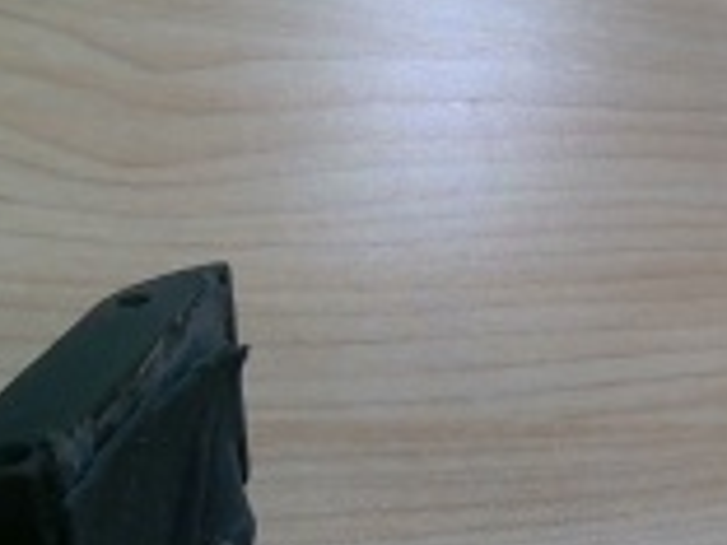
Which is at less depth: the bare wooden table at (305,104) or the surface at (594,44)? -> the bare wooden table at (305,104)
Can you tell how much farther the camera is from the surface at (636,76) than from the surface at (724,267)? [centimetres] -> ~3.7 cm
